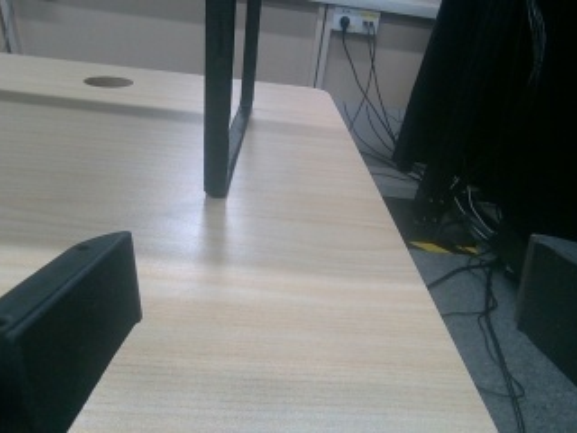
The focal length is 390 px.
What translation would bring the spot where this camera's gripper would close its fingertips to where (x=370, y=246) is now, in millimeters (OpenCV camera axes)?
(30, 6, 76)

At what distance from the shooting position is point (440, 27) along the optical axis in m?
1.094

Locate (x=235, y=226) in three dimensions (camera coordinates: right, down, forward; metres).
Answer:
(-0.026, 0.005, 0.192)

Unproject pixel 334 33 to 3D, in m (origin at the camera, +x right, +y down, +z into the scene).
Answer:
(0.161, -0.640, 1.368)

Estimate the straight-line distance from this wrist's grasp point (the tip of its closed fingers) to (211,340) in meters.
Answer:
0.052

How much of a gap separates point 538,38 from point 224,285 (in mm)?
1221

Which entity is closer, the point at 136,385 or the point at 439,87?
the point at 136,385

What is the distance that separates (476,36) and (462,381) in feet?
3.868

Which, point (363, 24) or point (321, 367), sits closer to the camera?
point (321, 367)

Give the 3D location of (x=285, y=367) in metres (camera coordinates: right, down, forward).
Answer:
(-0.001, 0.049, 0.126)

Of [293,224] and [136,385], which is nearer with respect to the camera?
[136,385]

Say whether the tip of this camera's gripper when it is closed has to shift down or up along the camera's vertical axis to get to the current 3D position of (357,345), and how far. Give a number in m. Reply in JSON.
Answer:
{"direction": "down", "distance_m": 0.037}

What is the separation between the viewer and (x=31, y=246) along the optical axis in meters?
0.162

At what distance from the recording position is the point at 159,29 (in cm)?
136.8

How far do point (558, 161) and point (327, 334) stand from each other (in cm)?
117.0

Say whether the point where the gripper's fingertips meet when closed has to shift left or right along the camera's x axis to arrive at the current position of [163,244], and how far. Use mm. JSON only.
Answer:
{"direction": "left", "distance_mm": 64}

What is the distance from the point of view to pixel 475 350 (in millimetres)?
945

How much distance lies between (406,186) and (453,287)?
0.503 meters

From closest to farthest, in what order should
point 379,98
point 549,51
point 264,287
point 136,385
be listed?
1. point 136,385
2. point 264,287
3. point 549,51
4. point 379,98

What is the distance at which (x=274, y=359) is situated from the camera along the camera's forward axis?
0.421ft

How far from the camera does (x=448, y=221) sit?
1.334 metres

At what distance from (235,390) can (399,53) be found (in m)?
1.507

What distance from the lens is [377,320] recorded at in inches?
5.82

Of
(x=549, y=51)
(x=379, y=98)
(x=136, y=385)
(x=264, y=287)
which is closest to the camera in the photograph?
(x=136, y=385)

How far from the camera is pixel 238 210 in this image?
20.6 centimetres

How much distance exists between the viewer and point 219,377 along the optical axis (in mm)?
120

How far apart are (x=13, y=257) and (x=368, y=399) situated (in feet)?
0.476
